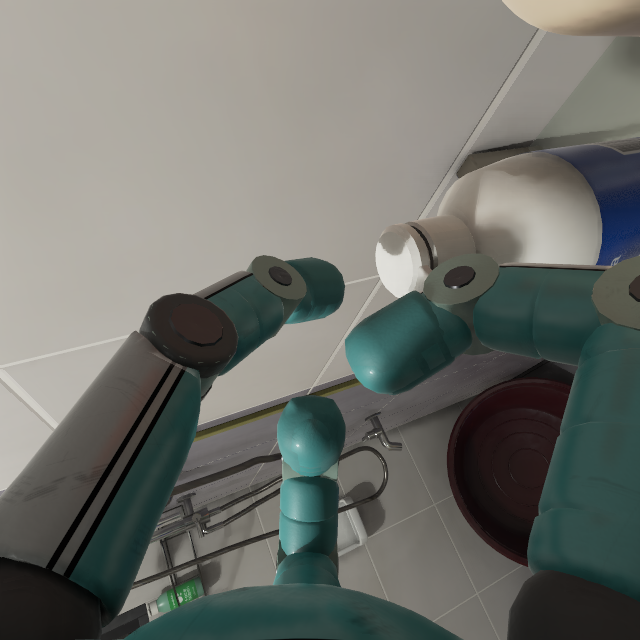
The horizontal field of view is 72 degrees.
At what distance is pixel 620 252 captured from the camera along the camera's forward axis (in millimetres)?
156

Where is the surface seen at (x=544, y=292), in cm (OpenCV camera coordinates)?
(4.0, -0.5, 7.8)

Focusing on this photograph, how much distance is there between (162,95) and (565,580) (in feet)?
0.612

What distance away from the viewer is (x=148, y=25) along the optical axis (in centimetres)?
14.5

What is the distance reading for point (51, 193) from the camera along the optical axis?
0.186m

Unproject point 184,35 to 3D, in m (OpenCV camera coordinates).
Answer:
(-0.047, -0.098, 0.152)

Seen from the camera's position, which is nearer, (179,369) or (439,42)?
(179,369)

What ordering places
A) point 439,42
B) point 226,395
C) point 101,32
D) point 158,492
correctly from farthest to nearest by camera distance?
point 226,395 → point 439,42 → point 101,32 → point 158,492

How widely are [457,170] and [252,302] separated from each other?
0.797ft

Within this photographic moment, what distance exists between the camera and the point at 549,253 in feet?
0.472

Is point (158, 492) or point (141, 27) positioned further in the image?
point (141, 27)

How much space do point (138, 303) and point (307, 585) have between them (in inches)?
10.85

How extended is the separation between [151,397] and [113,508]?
0.017m

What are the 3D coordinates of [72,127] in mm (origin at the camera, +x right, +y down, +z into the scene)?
(-93, -72, 165)

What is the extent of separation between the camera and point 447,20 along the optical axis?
18.8 centimetres

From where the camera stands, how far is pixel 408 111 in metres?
0.227

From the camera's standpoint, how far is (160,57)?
0.509 feet

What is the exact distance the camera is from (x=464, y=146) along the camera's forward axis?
275mm

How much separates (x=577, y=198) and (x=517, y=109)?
148 mm

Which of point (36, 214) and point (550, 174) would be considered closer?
point (550, 174)

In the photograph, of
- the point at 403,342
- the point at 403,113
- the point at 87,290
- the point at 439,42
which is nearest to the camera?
the point at 403,342

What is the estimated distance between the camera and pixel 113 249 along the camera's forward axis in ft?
0.754
